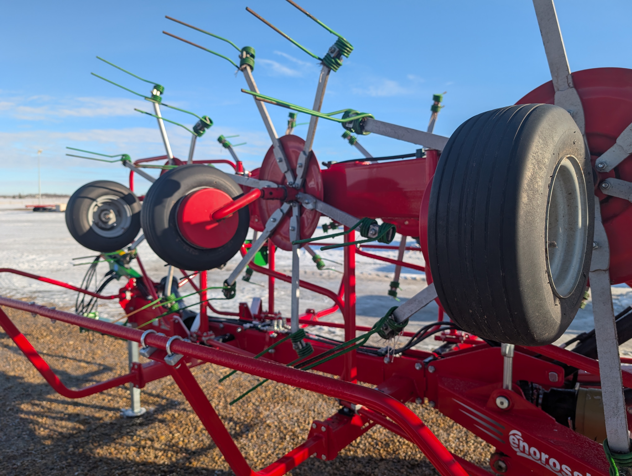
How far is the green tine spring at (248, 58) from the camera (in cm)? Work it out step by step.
Endpoints: (244, 46), (243, 70)
Real size ~ 11.1 cm
Size in the image = sqrt((244 - 243)**2 + (70 - 46)**2) = 24 px
Focal length ~ 440 px
Distance = focal length * real size / size in the image = 440 * 11.1 / 24 = 203.5 cm
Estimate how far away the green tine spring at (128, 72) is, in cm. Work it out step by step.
Endpoints: (95, 56), (157, 85)
Real size ~ 41.5 cm
Size in the image = sqrt((157 - 95)**2 + (85 - 56)**2) = 68 px
Distance = focal length * real size / size in the image = 440 * 41.5 / 68 = 268.5 cm
